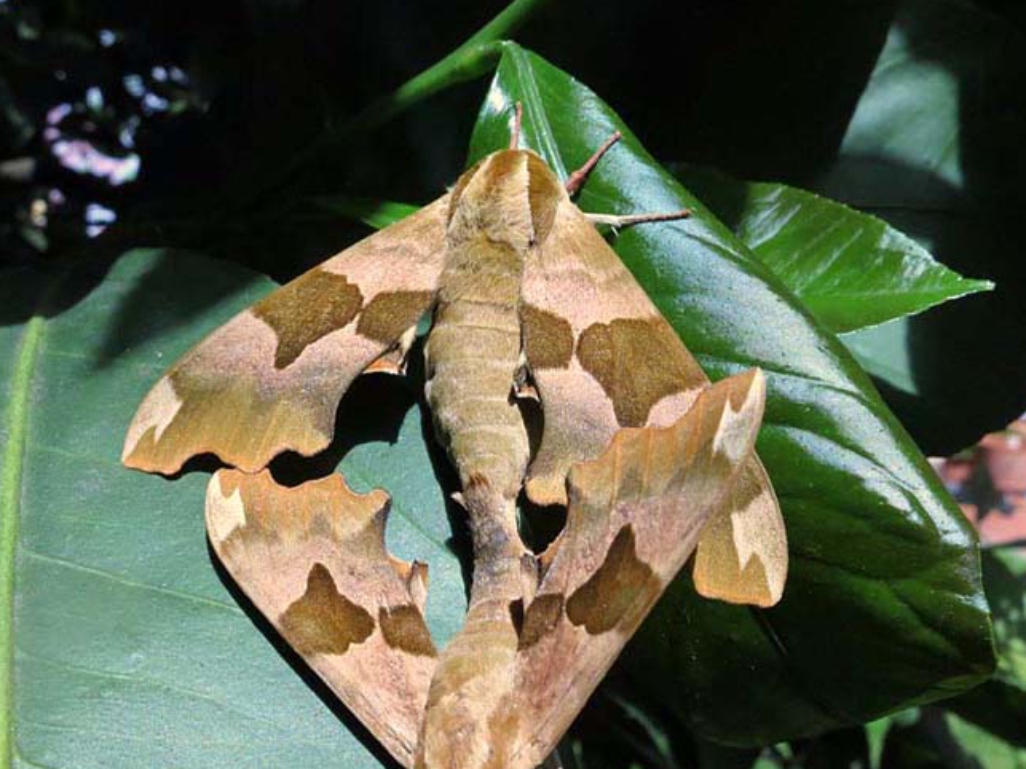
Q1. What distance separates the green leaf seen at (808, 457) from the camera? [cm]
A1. Roughly 14.6 cm

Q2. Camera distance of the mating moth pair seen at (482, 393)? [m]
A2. Roughly 0.166 m

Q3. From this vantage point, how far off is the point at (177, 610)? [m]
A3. Roughly 0.150 m

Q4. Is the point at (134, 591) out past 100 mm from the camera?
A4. Yes

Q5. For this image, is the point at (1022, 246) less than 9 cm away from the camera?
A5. No

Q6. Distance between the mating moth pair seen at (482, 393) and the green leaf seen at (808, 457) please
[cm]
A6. Roughly 3.3 cm

